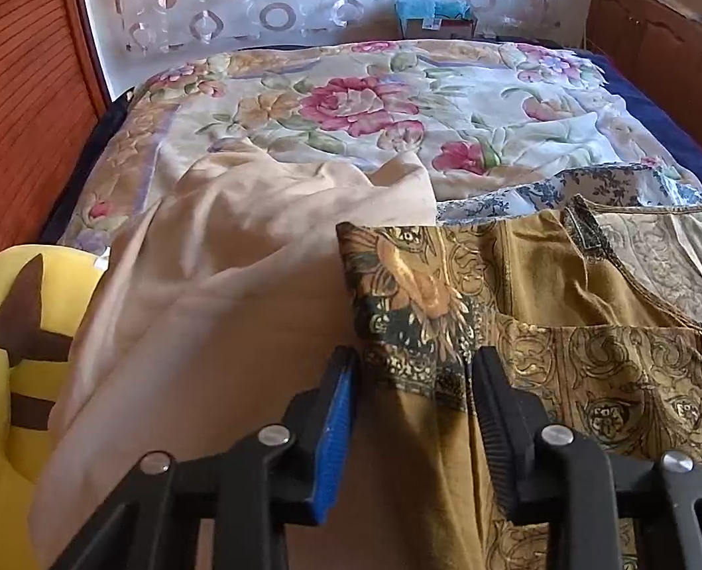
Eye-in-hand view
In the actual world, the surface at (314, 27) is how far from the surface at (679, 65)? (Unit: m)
roughly 1.582 m
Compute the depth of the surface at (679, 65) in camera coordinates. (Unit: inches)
roughly 41.3 in
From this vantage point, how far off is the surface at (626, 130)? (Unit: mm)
roughly 752 mm
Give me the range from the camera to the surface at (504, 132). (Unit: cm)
roughly 70.9 cm
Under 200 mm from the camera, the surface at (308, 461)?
yes
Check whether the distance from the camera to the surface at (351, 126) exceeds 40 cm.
yes
